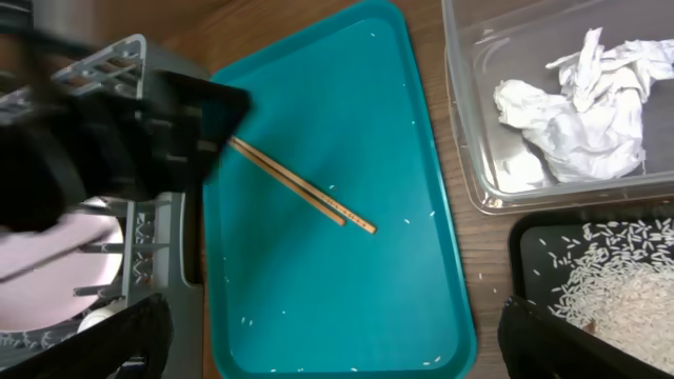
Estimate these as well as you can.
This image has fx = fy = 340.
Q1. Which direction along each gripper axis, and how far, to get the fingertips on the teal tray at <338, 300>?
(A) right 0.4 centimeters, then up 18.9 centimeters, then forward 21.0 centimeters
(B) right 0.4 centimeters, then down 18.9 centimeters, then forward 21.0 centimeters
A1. B

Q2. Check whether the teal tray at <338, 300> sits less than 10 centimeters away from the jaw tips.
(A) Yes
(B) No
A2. B

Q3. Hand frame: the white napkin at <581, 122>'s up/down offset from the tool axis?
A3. Up 0.9 centimeters

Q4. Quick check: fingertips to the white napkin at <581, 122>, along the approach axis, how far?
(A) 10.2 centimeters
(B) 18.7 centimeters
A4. B

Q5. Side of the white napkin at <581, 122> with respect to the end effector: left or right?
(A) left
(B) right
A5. B

